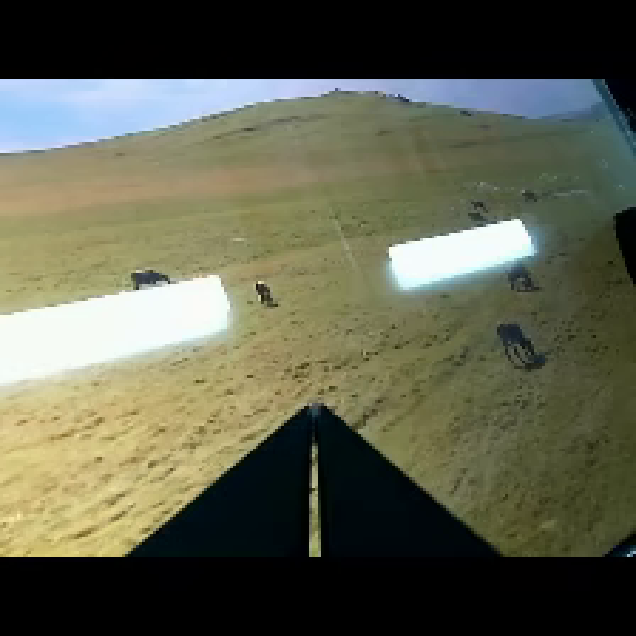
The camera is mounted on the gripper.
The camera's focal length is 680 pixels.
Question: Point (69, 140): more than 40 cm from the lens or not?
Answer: Yes.

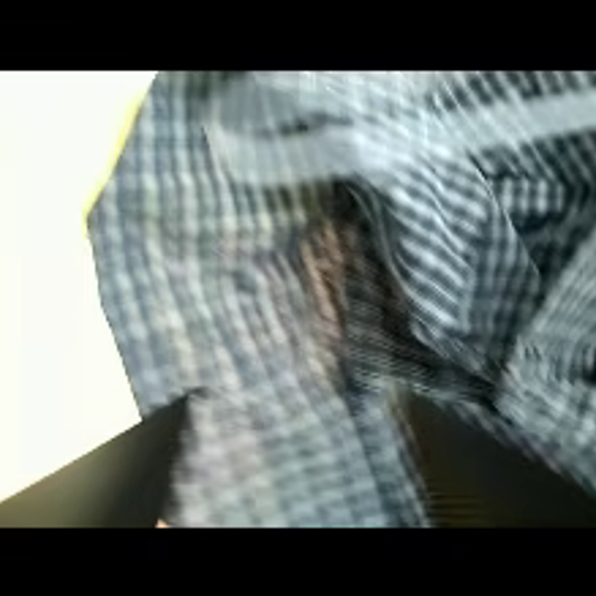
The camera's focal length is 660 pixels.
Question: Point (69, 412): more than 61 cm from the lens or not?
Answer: No.

